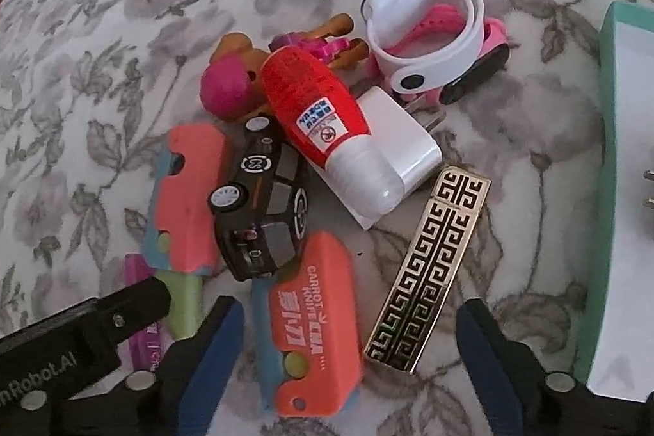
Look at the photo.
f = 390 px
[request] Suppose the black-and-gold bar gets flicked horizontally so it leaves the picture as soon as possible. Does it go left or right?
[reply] Right
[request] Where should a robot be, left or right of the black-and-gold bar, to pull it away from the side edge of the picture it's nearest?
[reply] Left
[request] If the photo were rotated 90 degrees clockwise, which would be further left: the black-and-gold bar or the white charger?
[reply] The black-and-gold bar
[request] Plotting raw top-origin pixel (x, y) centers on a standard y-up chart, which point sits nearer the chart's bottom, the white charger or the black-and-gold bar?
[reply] The white charger
